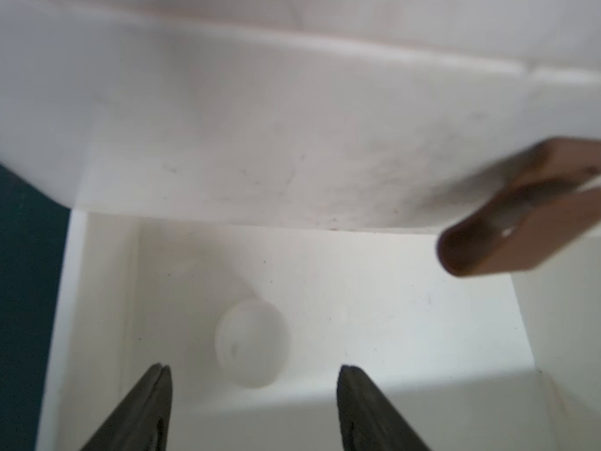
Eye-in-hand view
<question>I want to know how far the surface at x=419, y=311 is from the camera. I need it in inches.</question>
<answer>7.6 inches</answer>
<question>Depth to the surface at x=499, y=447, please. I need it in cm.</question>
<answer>18.3 centimeters</answer>
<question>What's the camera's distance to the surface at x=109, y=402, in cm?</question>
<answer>11.6 centimeters</answer>
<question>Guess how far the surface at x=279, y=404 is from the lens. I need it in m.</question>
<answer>0.158 meters</answer>
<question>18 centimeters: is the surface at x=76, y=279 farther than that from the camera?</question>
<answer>no</answer>
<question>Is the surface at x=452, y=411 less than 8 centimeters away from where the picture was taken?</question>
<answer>no</answer>
